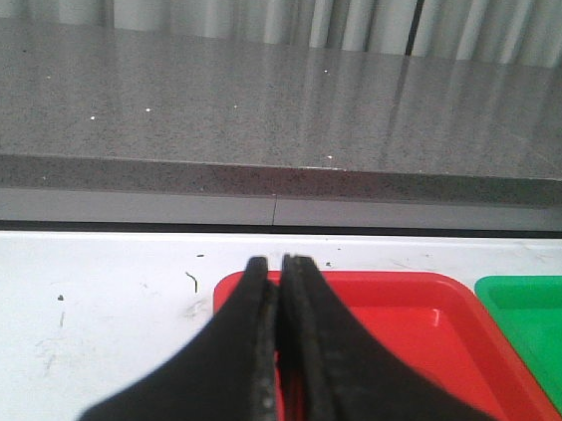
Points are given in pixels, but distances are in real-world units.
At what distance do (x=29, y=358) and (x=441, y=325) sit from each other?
37.9 cm

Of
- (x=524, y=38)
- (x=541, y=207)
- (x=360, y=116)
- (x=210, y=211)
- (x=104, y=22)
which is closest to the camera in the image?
(x=210, y=211)

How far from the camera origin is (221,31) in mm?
1025

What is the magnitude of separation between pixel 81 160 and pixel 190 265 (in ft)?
0.536

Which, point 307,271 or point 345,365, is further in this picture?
point 307,271

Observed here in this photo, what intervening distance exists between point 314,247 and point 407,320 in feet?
0.478

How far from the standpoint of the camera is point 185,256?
0.555m

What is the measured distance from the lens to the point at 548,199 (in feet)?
2.037

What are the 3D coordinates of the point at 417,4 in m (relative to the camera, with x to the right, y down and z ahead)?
(0.303, -0.460, 1.069)

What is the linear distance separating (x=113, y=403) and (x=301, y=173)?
51.0cm

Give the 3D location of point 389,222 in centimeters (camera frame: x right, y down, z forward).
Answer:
(13.9, 1.5, 63.2)

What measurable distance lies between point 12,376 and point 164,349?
0.388 feet

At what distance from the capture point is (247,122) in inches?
26.01

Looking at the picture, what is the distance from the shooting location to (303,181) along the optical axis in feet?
1.883

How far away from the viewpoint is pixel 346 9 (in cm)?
106.1

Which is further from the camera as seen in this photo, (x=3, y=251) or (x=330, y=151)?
(x=330, y=151)

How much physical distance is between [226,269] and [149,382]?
477 mm

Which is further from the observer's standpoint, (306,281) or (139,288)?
(139,288)

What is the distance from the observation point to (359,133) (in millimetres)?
671

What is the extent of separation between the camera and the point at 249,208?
1.949ft

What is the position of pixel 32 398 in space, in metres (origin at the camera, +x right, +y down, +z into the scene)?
(-0.189, 0.143, 0.385)

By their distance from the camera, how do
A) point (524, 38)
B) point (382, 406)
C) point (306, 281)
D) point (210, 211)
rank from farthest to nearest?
point (524, 38) → point (210, 211) → point (306, 281) → point (382, 406)

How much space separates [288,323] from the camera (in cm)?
10.4
